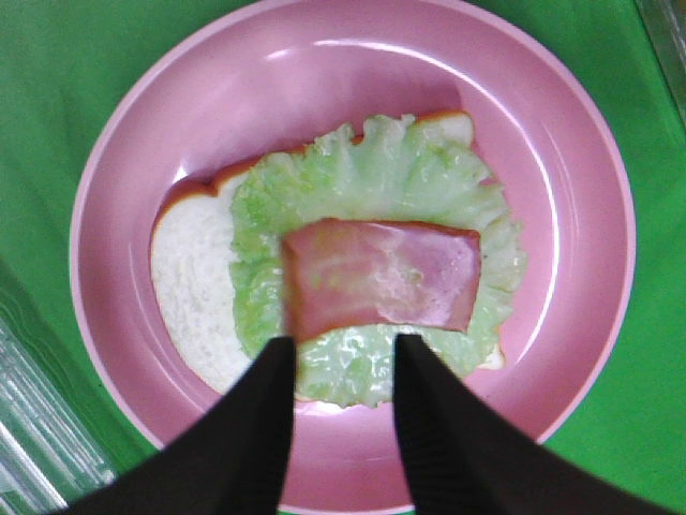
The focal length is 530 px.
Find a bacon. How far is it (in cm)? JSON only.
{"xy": [354, 273], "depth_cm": 19.4}
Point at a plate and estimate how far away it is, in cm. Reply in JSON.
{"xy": [270, 77], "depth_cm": 19.6}
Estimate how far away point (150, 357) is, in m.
0.22
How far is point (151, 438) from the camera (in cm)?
20.8
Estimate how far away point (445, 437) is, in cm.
7.8
